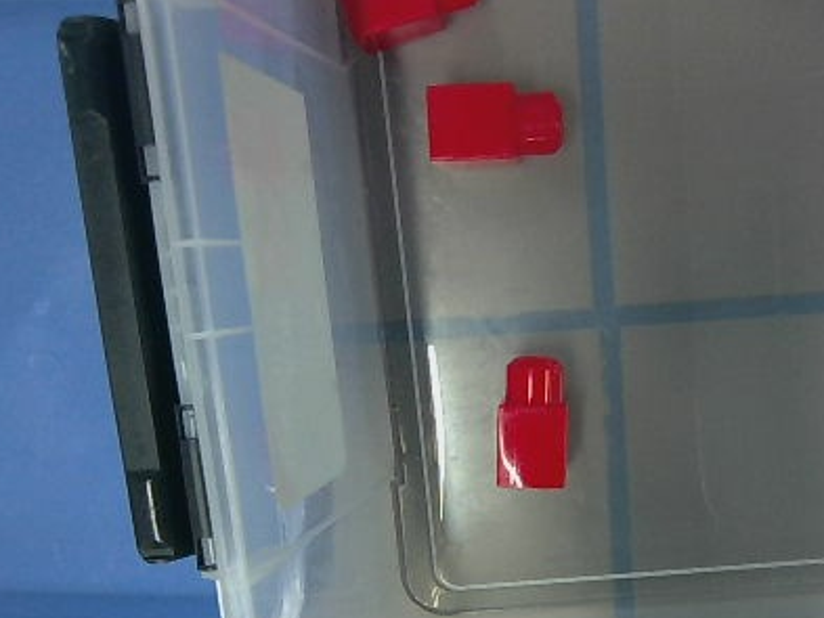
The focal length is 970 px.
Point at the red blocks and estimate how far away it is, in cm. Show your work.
Pixel: (535, 422)
Edge pixels: (533, 357), (533, 489)
Size in the image = 489 - 357 = 132 px
True size: about 6.0 cm
Distance = focal length * true size / size in the image = 970 * 6.0 / 132 = 44.1 cm
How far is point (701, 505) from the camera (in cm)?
46.7
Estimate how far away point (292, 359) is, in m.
0.347
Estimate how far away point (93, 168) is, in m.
0.310
